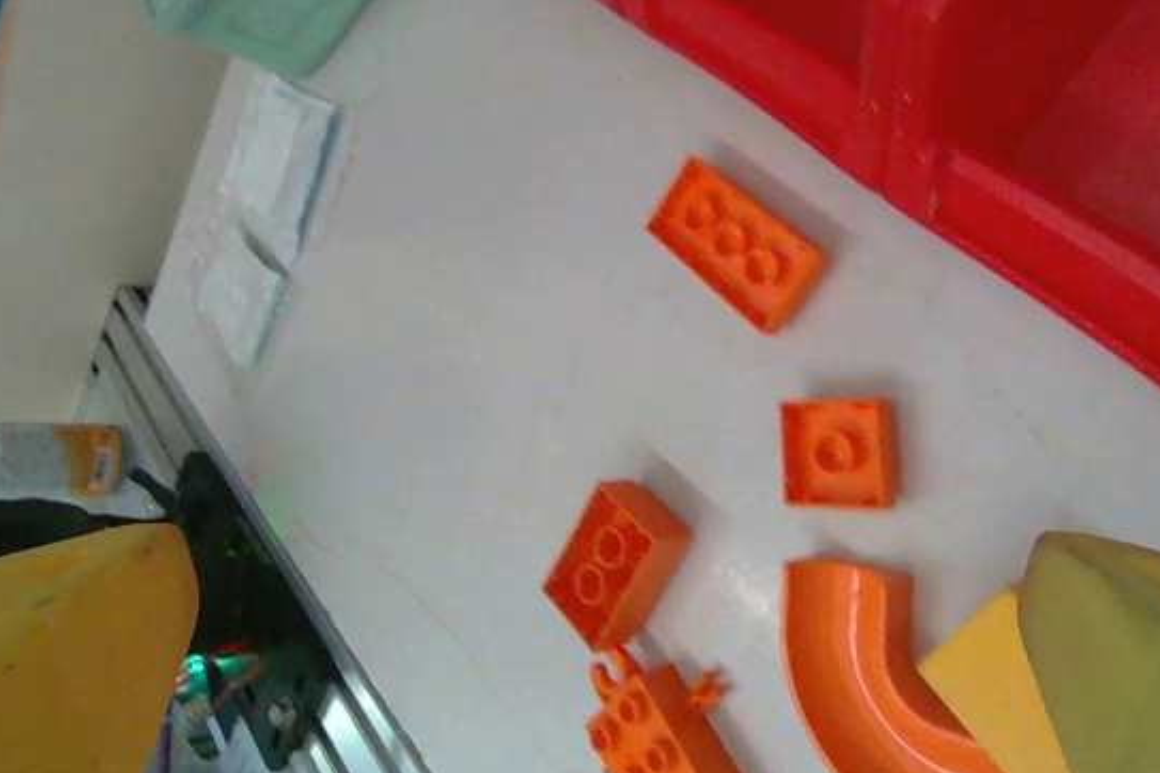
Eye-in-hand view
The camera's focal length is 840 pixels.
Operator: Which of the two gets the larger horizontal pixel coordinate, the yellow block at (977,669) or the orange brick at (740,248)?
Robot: the yellow block
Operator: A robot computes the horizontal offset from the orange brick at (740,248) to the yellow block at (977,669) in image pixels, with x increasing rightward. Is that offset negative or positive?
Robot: positive
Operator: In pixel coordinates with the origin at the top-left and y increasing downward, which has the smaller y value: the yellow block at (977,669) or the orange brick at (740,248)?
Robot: the orange brick
